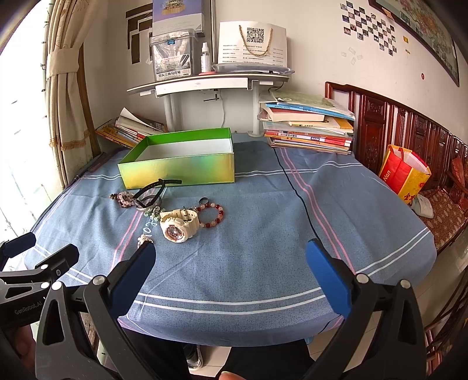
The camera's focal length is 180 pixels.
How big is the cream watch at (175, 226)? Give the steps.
Real span ≈ 6.1 cm
Opposite edges: (161, 229), (199, 221)
Span in pixels = √((199 - 161)² + (229 - 221)²) = 39 px
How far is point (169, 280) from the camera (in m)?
0.22
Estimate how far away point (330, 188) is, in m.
0.38
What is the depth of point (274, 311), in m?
0.18
